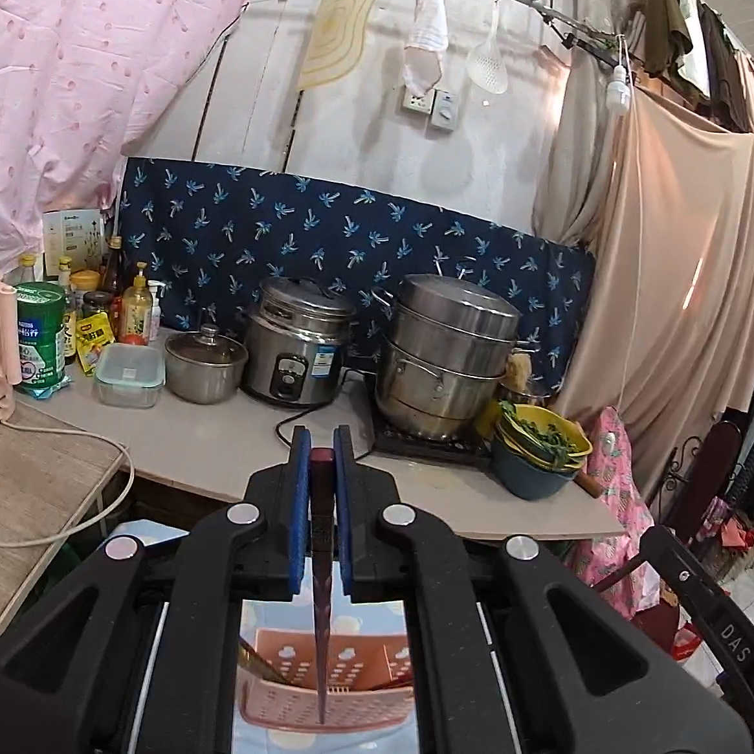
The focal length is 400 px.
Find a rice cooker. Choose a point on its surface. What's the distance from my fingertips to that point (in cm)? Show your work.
Where the fingertips would meet: at (321, 435), depth ≈ 13.1 cm
Rice cooker: at (296, 337), depth ≈ 84.3 cm
Ahead = object depth - fingertip depth = 84.3 - 13.1 = 71.2 cm
Right of the fingertips ≈ -5.3 cm
Down from the fingertips ≈ -2.3 cm
Total distance = √(ahead² + right² + down²) = √(71.2² + (-5.3)² + (-2.3)²) = 71.4 cm
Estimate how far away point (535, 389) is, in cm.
98.2
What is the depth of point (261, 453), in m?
0.721
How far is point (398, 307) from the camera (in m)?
0.839
